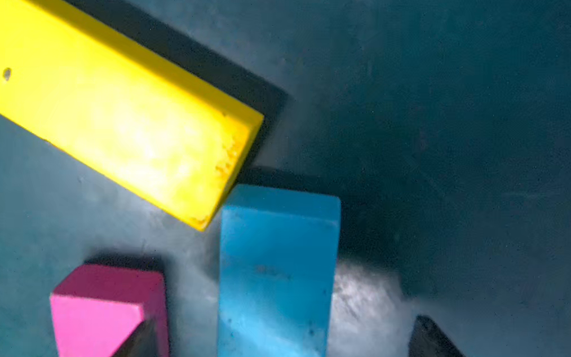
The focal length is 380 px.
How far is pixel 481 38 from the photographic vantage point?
88 mm

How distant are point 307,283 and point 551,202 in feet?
0.21

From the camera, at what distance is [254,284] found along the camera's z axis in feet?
0.32

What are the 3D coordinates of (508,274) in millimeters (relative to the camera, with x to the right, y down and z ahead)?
(59, 23, 105)

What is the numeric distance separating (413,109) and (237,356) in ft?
0.25

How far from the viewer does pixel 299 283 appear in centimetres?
9.6

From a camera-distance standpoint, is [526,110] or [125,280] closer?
[526,110]

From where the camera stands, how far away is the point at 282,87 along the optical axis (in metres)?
0.10

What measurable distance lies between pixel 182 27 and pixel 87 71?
2.6cm

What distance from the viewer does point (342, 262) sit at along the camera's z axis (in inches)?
4.35

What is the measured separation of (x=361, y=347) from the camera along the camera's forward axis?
0.12m

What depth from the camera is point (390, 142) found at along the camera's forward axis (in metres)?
0.10

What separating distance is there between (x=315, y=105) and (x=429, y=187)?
0.117ft

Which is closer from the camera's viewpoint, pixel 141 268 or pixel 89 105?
pixel 89 105

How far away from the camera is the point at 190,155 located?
0.09 metres

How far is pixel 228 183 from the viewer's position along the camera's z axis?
9.4 cm

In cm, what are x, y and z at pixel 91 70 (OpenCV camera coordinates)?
(-4.6, -2.4, 8.7)

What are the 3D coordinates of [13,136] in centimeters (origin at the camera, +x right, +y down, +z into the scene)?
(-8.4, -1.2, 11.3)

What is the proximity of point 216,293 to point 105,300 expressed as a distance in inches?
1.23

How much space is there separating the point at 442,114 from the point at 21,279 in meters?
0.14

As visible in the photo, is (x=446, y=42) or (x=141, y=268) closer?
(x=446, y=42)
